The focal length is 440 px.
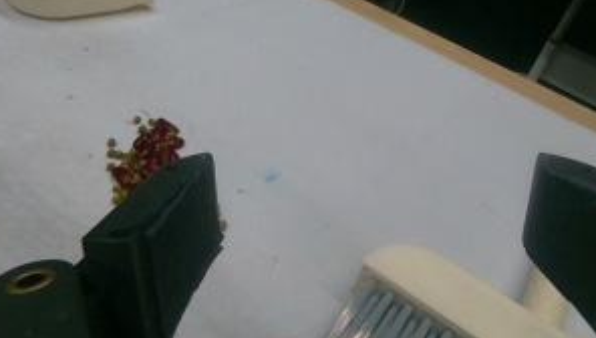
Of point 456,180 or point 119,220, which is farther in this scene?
point 456,180

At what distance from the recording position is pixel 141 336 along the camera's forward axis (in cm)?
6.9

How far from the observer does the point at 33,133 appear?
257 mm

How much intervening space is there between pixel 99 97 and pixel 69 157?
0.060 meters

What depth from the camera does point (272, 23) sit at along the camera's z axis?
0.424m

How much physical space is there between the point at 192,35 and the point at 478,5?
5.196 feet

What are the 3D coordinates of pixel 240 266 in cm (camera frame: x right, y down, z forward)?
(-2.7, 4.6, 21.1)

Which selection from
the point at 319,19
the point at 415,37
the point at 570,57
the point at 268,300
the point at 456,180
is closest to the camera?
the point at 268,300

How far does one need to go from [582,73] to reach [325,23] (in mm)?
1411

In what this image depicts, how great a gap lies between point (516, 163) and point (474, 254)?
0.367 feet

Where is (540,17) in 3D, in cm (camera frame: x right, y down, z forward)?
(86.4, -54.2, 147.6)

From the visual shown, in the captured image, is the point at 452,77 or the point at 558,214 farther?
the point at 452,77

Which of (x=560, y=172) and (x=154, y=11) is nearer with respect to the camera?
(x=560, y=172)

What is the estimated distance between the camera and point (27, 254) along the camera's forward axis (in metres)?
0.199

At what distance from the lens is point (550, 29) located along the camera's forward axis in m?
1.465

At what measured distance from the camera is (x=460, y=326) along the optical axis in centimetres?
18.4

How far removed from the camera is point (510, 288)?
0.227 metres

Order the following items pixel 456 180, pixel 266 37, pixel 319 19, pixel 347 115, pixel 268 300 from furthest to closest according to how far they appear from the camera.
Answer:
pixel 319 19, pixel 266 37, pixel 347 115, pixel 456 180, pixel 268 300

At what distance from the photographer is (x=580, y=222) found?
0.077 m

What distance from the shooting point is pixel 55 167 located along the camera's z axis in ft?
0.788

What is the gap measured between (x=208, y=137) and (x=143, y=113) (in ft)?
0.149

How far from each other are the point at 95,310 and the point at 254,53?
12.96 inches

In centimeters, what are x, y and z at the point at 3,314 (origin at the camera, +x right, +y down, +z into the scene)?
(-3.7, 1.9, 5.9)
